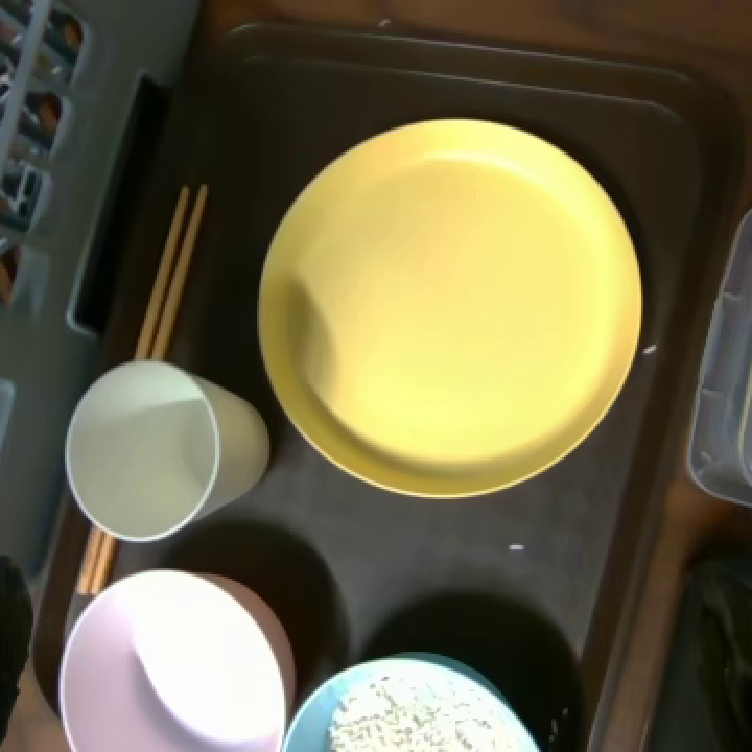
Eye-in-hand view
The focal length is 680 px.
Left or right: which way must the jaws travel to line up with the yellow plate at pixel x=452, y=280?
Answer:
right
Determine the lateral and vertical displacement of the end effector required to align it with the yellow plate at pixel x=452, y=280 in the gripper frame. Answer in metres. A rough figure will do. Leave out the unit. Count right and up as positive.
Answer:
[0.05, -0.03]
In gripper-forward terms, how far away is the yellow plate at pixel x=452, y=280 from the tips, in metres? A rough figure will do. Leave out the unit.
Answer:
0.26
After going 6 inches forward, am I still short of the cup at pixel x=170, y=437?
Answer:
Yes
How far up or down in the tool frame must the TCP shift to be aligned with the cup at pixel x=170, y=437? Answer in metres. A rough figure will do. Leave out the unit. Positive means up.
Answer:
-0.11
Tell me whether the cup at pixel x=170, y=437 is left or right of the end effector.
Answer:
left
